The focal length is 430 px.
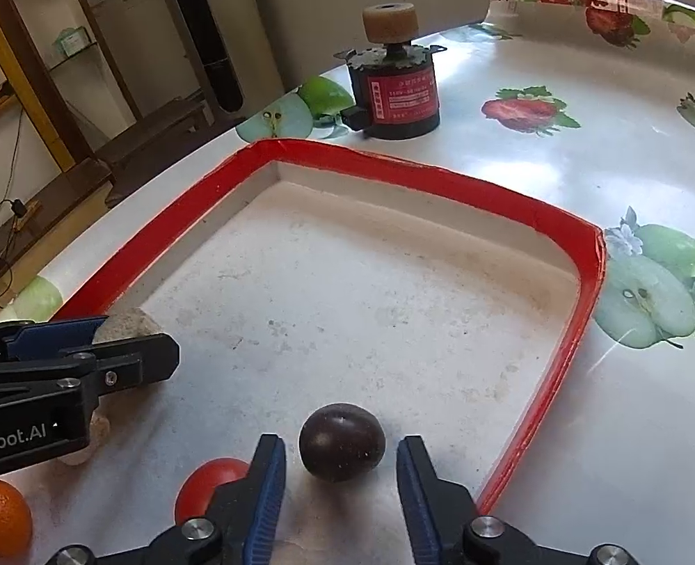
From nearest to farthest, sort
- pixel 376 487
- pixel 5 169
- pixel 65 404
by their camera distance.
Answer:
1. pixel 65 404
2. pixel 376 487
3. pixel 5 169

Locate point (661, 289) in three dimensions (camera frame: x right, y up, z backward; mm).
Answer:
(145, 2, -159)

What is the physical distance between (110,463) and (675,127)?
0.429m

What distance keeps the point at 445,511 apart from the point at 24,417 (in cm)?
10.9

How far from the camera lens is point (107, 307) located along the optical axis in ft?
0.671

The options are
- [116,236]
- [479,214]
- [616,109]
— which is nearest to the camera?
[479,214]

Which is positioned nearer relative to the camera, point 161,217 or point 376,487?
point 376,487

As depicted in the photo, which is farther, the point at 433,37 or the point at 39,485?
the point at 433,37

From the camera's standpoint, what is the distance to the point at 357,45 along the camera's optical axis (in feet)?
5.191

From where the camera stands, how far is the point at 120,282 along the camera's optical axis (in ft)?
0.684

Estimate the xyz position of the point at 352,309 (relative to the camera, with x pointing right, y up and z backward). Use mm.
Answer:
(2, -12, -183)

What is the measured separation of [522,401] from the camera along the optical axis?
0.139 m

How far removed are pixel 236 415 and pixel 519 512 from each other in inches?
4.36

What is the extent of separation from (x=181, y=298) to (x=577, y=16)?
495 millimetres

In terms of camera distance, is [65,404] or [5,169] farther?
[5,169]

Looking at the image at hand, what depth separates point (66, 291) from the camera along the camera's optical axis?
9.05 inches

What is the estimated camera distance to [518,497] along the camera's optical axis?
11.9 cm

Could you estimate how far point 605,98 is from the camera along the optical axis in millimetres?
291

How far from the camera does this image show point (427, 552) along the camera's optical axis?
70mm

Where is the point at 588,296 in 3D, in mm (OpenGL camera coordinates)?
(87, -3, -137)

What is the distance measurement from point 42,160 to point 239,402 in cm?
203.1

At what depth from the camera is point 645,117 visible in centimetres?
26.4

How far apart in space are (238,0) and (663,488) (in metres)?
1.972
